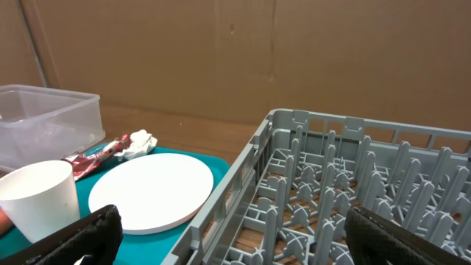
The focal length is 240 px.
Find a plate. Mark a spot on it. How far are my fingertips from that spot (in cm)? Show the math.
Where the fingertips would meet: at (232, 219), depth ~ 9.5 cm
Plate: at (157, 187), depth ~ 40.4 cm
Forward = object depth - fingertip depth = 40.4 - 9.5 = 30.9 cm
Right of the fingertips ~ -12.8 cm
Down from the fingertips ~ 6.0 cm
Distance = sqrt(forward**2 + right**2 + down**2) = sqrt(30.9**2 + (-12.8)**2 + 6.0**2) = 34.0 cm
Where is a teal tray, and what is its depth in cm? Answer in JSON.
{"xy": [144, 249], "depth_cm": 29.7}
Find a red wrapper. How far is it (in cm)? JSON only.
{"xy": [84, 163], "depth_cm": 42.6}
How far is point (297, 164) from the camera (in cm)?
44.3
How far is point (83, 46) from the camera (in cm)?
77.5
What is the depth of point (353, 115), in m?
0.57
